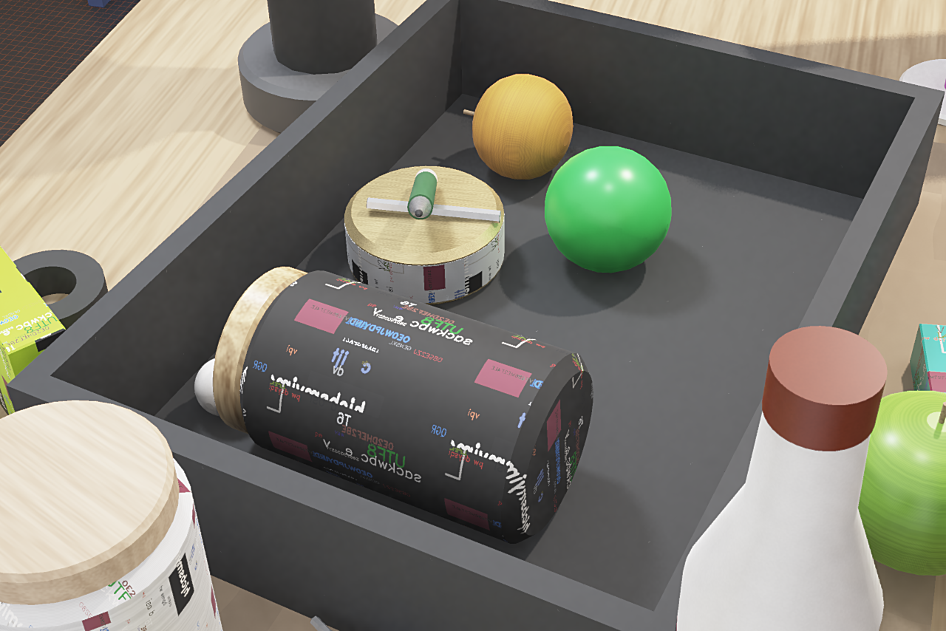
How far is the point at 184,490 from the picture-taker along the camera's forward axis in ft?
1.568

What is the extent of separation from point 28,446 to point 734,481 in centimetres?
26.1

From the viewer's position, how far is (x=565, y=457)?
60.4 cm

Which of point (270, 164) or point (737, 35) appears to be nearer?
point (270, 164)

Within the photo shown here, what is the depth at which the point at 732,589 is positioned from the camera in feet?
1.316

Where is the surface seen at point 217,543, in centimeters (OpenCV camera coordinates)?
(-10.7, 9.6, 58.5)

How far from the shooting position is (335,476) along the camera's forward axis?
0.619 meters

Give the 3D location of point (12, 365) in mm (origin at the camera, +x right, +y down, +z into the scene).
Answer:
(-201, 22, 609)

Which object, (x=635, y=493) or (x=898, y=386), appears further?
(x=898, y=386)

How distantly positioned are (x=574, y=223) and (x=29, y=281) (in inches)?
11.41

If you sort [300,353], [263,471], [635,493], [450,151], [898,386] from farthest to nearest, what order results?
[450,151] > [898,386] > [635,493] > [300,353] > [263,471]

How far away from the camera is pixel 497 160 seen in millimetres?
788

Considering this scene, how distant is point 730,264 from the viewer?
75.3 centimetres

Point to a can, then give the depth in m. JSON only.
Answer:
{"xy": [428, 244], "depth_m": 0.715}

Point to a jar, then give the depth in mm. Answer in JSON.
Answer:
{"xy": [405, 399], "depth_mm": 573}

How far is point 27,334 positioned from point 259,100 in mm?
283

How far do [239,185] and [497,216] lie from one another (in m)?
0.134

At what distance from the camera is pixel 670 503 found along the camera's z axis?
626 millimetres

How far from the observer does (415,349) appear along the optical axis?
1.908ft
